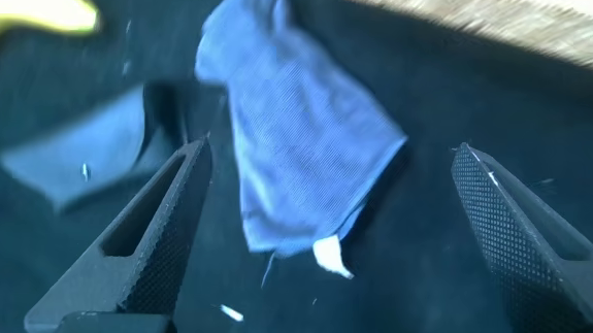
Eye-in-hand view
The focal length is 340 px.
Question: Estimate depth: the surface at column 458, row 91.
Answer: About 8.7 inches

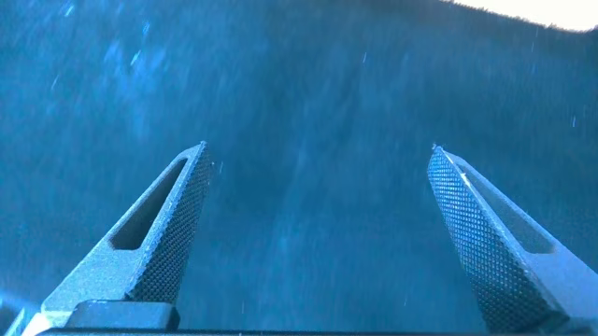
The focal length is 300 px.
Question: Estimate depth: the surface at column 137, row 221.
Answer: About 3.6 inches

